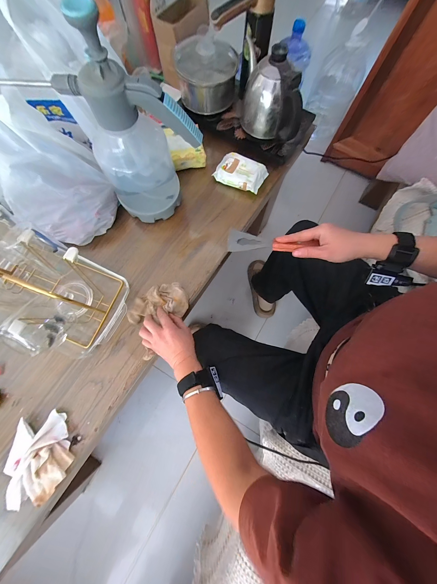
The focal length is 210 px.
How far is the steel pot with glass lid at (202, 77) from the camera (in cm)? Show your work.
Opposite edges: (209, 27), (209, 115)
Physical size ≈ 23.9 cm
Size in pixels = 115 - 27 = 88 px
Distance = focal length * physical size / size in pixels = 210 * 23.9 / 88 = 57.0 cm
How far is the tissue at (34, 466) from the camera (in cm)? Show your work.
Opposite edges: (51, 412), (18, 510)
Physical size ≈ 20.2 cm
Size in pixels = sqrt((51 - 18)^2 + (510 - 412)^2) = 103 px
Distance = focal length * physical size / size in pixels = 210 * 20.2 / 103 = 41.2 cm
